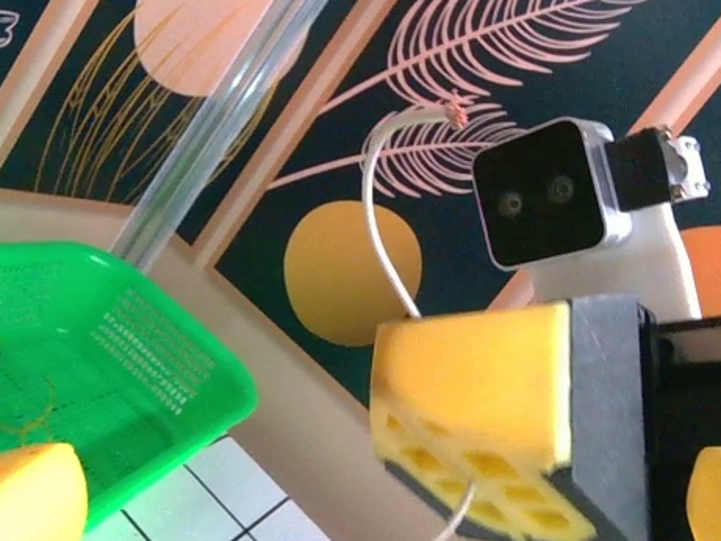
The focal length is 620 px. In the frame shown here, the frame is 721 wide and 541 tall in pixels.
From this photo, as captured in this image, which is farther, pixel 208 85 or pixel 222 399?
pixel 208 85

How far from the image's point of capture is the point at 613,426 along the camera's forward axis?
129 mm

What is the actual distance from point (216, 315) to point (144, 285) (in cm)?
14.6

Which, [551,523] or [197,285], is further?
[197,285]

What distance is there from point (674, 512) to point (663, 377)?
0.114 ft

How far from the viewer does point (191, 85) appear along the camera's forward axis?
28.89 inches

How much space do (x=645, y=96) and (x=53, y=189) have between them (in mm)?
642

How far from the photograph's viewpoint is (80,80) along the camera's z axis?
0.609m

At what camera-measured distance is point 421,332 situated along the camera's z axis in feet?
0.407

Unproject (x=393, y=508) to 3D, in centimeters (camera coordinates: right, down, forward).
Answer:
(3.9, 27.9, 72.9)

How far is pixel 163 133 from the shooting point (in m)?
0.754

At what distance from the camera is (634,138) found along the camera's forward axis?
0.603ft

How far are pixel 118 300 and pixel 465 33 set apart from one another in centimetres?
49.0

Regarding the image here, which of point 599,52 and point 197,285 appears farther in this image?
point 197,285

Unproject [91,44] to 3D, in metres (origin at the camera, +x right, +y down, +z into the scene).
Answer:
(-0.258, -0.217, 0.590)

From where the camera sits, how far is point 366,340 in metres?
0.746

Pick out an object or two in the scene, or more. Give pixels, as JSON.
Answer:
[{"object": "white cable", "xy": [374, 210]}]

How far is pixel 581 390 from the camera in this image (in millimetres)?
122
